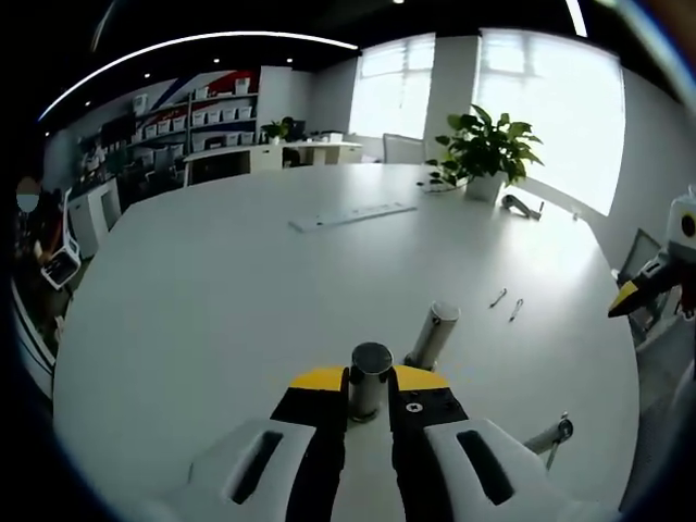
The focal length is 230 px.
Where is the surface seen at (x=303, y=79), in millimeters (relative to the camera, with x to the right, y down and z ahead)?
(-1381, -4243, 3829)

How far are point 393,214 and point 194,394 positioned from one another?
1.452 feet

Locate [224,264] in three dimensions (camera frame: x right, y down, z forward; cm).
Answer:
(-18.0, -0.2, 25.6)

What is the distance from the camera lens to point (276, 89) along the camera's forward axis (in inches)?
142.36

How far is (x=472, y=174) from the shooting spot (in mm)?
630

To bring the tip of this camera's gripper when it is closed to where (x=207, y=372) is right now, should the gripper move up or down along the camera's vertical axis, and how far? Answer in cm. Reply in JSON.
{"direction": "down", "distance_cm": 2.5}

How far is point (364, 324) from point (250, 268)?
0.16 m

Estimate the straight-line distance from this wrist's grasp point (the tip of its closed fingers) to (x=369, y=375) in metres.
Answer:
0.02

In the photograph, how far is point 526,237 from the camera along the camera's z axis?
48.1cm

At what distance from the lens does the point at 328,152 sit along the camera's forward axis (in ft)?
10.06

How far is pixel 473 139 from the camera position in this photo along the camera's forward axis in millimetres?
653

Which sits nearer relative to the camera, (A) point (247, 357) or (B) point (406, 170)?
(A) point (247, 357)

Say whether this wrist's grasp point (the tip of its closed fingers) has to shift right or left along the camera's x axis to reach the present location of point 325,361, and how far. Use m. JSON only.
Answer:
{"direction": "left", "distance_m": 0.034}

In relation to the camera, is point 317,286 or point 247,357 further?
point 317,286

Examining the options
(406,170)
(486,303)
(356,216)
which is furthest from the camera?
(406,170)

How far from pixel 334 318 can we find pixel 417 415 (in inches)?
5.95

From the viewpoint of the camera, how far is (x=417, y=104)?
2.59 meters

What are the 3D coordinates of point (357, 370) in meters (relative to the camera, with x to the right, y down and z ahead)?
(-0.003, 0.049, 0.099)

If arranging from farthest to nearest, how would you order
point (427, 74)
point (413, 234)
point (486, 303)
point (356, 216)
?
point (427, 74)
point (356, 216)
point (413, 234)
point (486, 303)

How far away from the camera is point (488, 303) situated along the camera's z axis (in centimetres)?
24.6

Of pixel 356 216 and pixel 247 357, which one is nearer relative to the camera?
pixel 247 357

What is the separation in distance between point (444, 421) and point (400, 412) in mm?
15

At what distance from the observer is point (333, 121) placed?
398.4 cm

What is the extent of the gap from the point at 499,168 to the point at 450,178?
192 mm

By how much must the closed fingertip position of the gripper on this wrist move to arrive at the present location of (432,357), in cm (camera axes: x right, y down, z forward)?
(4.5, 0.7, 3.5)

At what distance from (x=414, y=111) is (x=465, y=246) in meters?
3.18

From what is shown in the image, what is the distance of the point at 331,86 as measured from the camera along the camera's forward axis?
370.4cm
